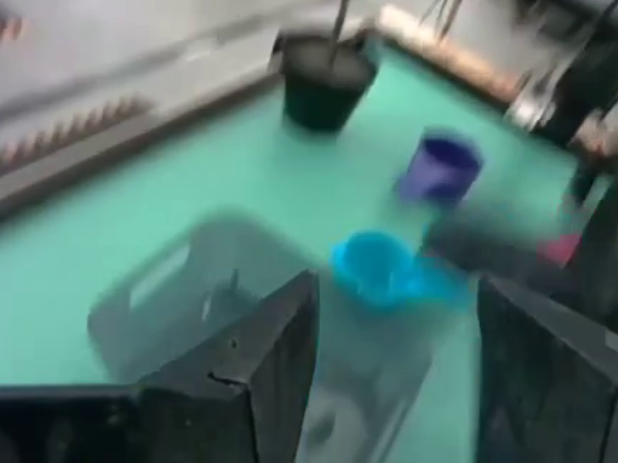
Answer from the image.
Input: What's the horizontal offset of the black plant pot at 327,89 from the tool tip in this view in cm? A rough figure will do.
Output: left: 5 cm
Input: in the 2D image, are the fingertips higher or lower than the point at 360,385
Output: higher
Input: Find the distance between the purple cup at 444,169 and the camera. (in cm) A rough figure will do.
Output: approx. 52 cm
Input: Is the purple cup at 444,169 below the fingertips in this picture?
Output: no
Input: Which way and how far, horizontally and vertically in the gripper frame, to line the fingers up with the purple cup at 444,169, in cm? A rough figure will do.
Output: right: 9 cm / down: 8 cm
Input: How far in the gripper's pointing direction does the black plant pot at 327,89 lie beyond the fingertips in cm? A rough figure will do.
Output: approx. 44 cm
